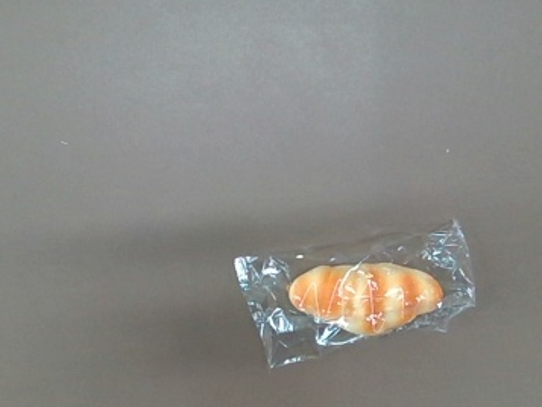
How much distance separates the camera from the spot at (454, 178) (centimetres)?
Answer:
52.3 cm.
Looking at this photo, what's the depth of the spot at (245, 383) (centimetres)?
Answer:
54.4 cm.
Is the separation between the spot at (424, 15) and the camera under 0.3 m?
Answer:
No.
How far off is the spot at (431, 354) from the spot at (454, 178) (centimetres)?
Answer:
16.4 cm.
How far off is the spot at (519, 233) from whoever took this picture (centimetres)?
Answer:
53.1 cm.
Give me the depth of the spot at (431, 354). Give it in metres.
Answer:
0.544 m.
